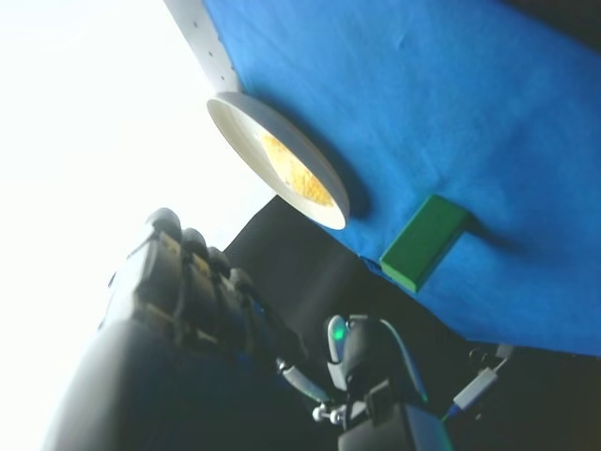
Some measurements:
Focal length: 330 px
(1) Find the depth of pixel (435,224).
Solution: 17.3 centimetres
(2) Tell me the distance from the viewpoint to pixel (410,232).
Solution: 17.5 centimetres
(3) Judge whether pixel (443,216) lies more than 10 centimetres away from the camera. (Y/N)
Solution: Y
